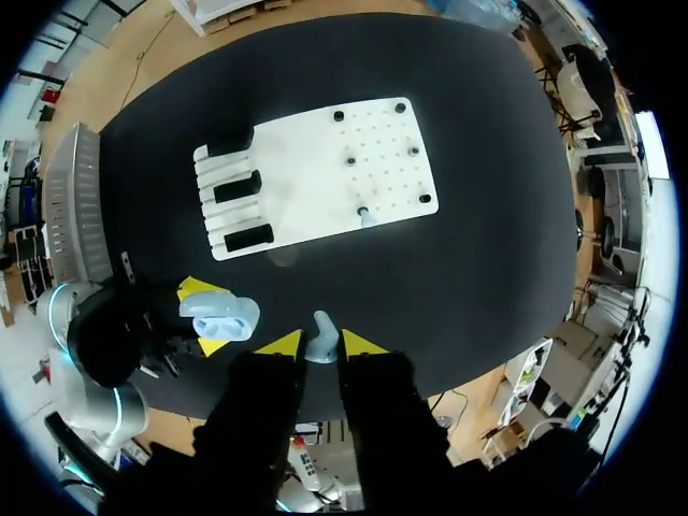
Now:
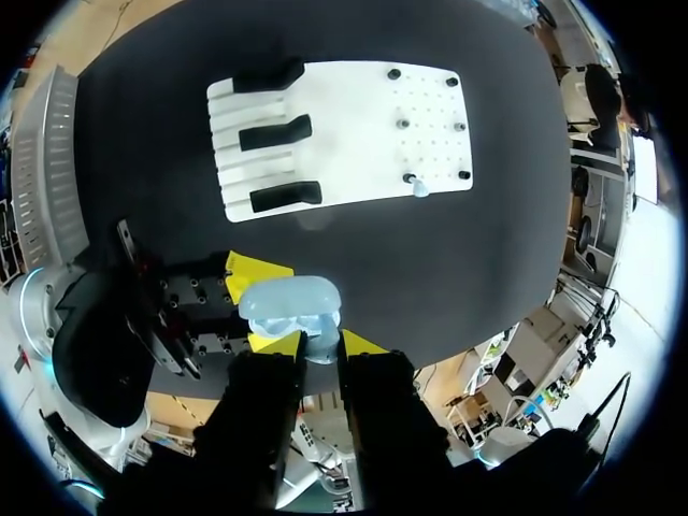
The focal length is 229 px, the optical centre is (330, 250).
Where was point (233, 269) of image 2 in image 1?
[184, 286]
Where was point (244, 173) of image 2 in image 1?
[223, 220]
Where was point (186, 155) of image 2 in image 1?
[183, 207]
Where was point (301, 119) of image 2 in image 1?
[255, 174]
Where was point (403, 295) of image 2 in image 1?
[380, 324]
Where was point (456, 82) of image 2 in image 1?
[404, 107]
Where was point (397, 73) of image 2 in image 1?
[340, 115]
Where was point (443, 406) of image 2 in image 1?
[478, 440]
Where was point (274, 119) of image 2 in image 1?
[243, 175]
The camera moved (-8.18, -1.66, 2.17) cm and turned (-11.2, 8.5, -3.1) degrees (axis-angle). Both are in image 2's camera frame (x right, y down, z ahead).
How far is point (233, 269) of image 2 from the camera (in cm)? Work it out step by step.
Same point in image 1: (184, 286)
Lens distortion: too large to triangulate
Depth by eye ≈ 10.8 cm
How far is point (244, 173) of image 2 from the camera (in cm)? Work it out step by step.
Same point in image 1: (223, 220)
Lens distortion: too large to triangulate
Depth by eye ≈ 20.9 cm
